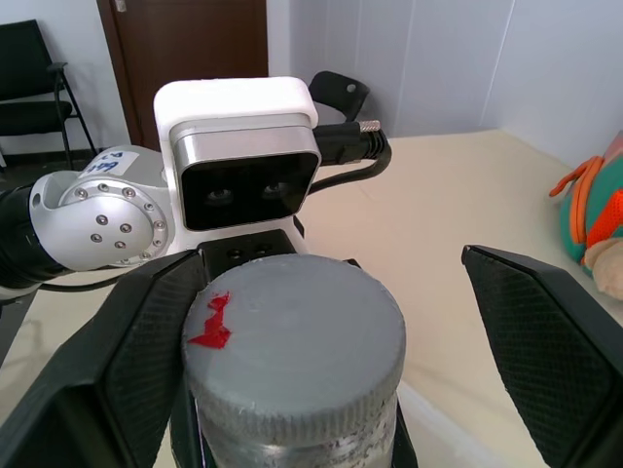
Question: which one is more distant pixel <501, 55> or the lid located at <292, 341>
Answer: Pixel <501, 55> is further away.

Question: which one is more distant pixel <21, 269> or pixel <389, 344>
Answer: Pixel <21, 269> is further away.

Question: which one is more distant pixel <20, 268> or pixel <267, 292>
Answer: Pixel <20, 268> is further away.

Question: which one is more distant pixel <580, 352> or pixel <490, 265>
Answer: Pixel <490, 265> is further away.

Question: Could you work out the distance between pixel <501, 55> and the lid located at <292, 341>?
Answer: That's roughly 33.5 inches.

